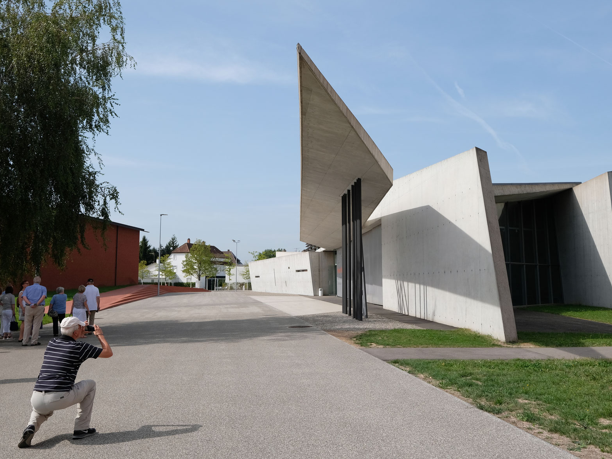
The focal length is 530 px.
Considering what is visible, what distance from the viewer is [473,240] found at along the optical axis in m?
14.9

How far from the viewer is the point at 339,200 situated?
24721mm

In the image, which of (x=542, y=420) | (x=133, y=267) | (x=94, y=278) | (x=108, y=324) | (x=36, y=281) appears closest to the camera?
(x=542, y=420)

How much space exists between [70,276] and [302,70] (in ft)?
124

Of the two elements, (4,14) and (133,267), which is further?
(133,267)

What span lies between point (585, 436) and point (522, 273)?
2191 centimetres

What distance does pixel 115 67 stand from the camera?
52.3 ft

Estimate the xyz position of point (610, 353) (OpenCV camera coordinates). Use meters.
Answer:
(6.57, 2.67, 11.09)

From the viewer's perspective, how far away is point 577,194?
81.7 ft

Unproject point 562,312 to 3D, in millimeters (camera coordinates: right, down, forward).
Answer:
(10565, 3433, 21248)

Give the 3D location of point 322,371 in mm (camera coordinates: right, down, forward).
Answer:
(288, 2383, 8889)

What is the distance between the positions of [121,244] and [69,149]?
41.0 metres

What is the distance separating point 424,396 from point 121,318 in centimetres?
1814

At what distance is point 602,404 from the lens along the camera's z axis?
637cm

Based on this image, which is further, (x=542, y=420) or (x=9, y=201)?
(x=9, y=201)

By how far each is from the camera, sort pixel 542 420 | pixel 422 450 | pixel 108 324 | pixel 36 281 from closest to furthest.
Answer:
pixel 422 450 < pixel 542 420 < pixel 36 281 < pixel 108 324

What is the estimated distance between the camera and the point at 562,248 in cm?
2635

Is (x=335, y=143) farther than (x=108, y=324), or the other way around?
(x=108, y=324)

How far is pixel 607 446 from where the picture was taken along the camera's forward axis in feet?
15.7

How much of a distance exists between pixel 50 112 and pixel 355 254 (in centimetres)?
1113

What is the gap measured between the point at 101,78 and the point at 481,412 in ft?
46.3

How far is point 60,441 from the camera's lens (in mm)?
5265

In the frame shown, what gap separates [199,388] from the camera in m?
7.65
